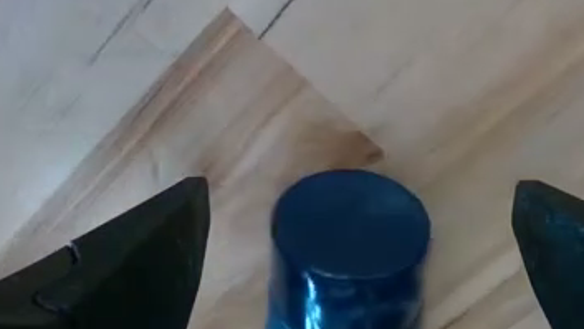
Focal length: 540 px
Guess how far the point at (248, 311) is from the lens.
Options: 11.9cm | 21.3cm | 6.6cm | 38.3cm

11.9cm

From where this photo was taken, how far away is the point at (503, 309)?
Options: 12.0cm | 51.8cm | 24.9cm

12.0cm

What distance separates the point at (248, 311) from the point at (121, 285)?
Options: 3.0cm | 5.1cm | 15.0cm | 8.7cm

5.1cm

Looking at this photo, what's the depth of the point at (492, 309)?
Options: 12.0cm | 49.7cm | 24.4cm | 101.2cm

12.0cm

